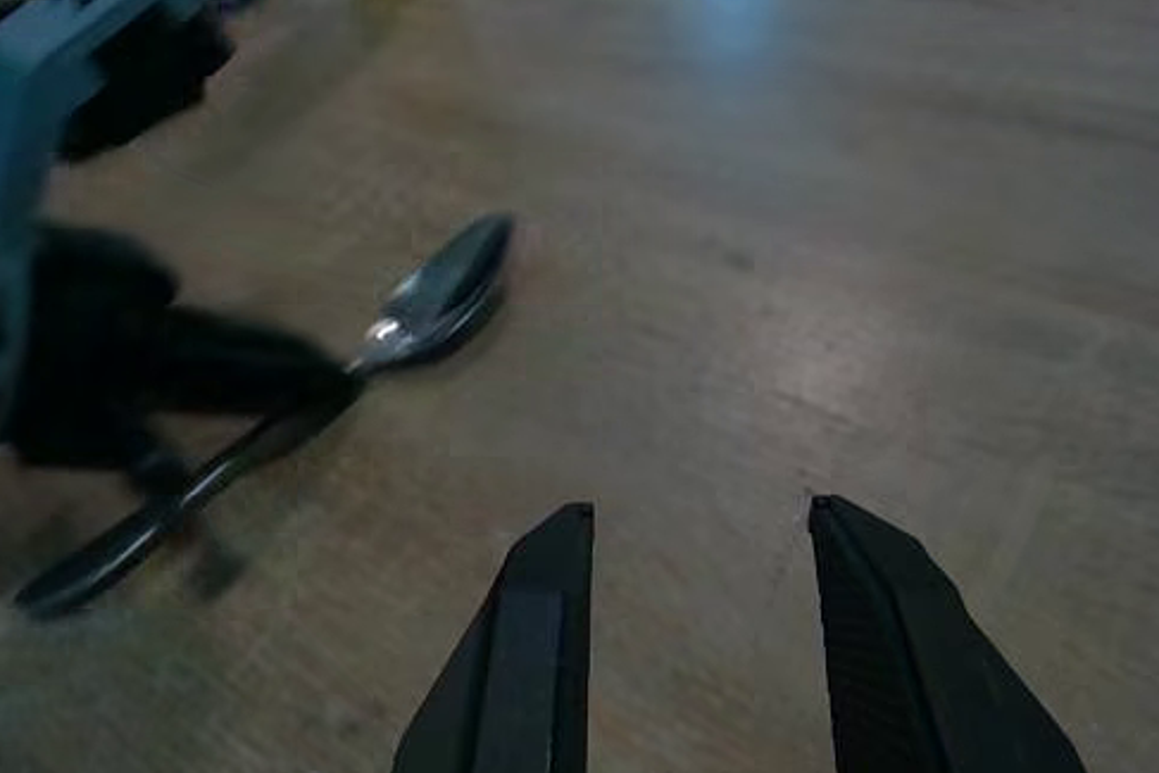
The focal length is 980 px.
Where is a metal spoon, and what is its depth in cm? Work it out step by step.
Pixel: (436, 310)
Edges: (59, 614), (506, 251)
Size in the image = √((506 − 59)² + (614 − 251)²) = 576 px
Actual size ≈ 15.8 cm
Depth = focal length × actual size / size in the image = 980 × 15.8 / 576 = 26.9 cm
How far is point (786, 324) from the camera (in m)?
0.266
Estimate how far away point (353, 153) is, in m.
0.370
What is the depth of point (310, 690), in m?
0.216
